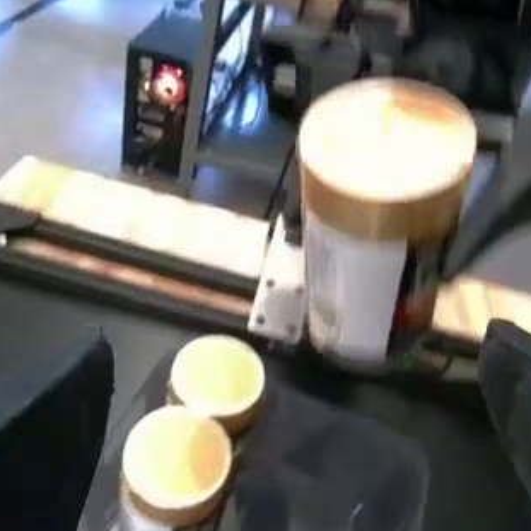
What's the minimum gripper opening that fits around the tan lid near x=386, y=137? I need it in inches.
2.2 inches
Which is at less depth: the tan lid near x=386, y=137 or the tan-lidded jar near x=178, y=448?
the tan lid
